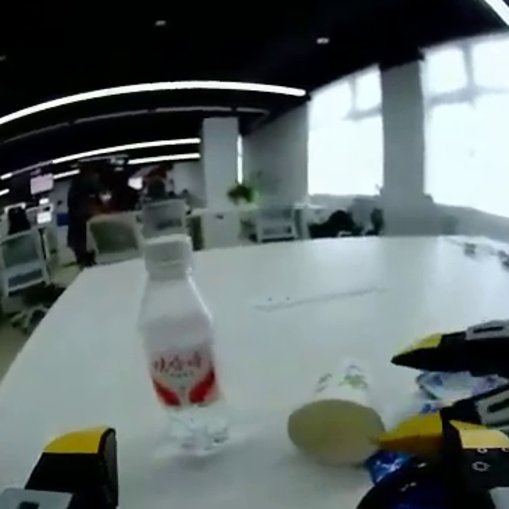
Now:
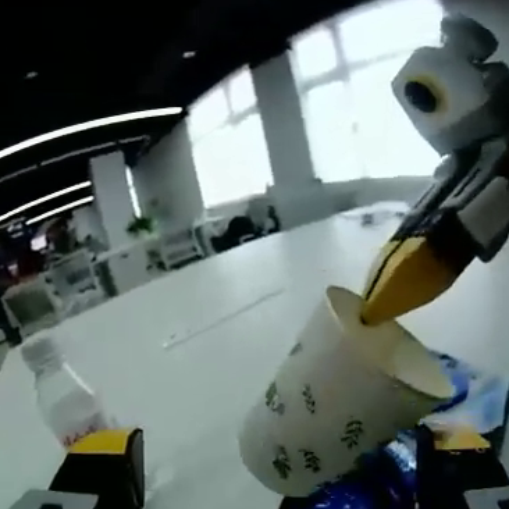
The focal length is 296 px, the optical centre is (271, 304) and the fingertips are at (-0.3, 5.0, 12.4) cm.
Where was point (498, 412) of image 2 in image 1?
out of view
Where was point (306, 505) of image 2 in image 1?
[388, 504]
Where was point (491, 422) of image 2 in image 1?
out of view
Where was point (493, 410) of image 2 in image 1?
out of view
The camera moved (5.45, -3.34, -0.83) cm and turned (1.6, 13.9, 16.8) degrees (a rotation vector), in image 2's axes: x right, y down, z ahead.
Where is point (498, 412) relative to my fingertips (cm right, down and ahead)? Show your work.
Match in image 1: out of view, so can't triangulate
Depth by eye ≈ 19.0 cm
Right of the camera ≈ 19.9 cm
Down from the camera ≈ 9.4 cm
Offset = (right, down, depth) − fingertips = (19.9, 9.4, 19.0) − (-0.3, 5.0, 12.4) = (20.2, 4.4, 6.6) cm
Between the fingers? no
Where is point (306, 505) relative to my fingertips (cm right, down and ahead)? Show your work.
Match in image 1: (388, 504)
Lens distortion: too large to triangulate
Depth by eye ≈ 19.1 cm
Right of the camera ≈ 2.7 cm
Down from the camera ≈ 15.6 cm
Offset = (right, down, depth) − fingertips = (2.7, 15.6, 19.1) − (-0.3, 5.0, 12.4) = (3.0, 10.6, 6.7) cm
Between the fingers? no
